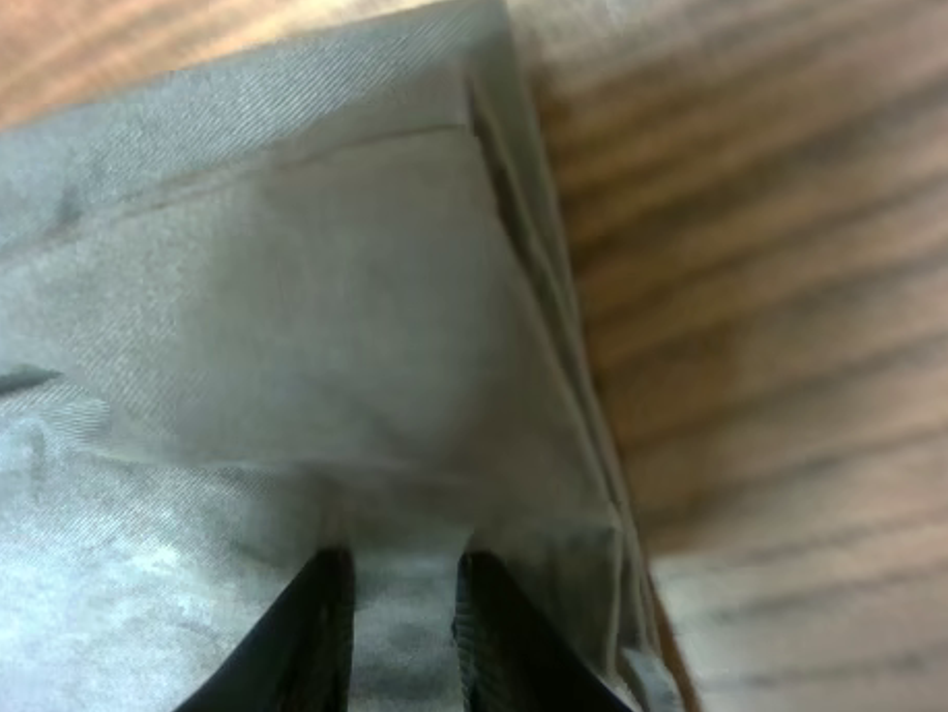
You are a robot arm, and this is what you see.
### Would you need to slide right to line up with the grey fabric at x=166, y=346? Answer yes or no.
No.

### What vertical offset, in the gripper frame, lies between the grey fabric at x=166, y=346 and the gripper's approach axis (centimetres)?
Up: 3.1 centimetres.

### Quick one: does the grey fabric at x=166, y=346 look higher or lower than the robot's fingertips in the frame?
Higher.

